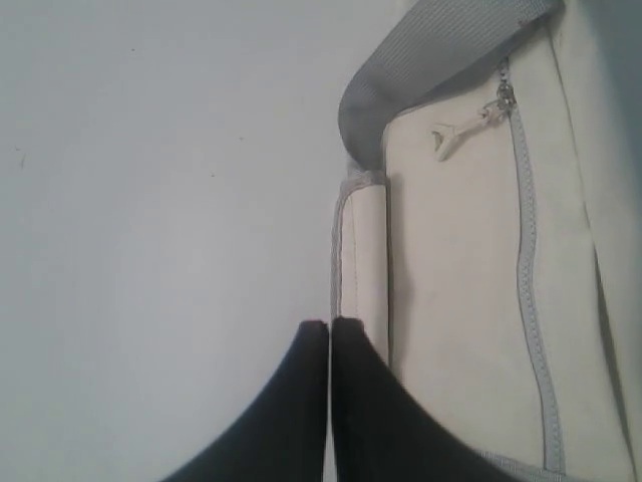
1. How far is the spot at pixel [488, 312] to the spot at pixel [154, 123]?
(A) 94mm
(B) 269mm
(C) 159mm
(B)
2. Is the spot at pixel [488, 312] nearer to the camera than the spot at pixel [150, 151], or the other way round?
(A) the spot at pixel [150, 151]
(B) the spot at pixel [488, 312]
(B)
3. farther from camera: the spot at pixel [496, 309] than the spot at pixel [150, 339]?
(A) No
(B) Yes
(A)
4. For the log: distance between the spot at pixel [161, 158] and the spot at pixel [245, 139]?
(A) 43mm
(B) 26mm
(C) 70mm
(C)
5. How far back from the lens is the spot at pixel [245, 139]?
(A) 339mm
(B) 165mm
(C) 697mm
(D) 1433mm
(A)
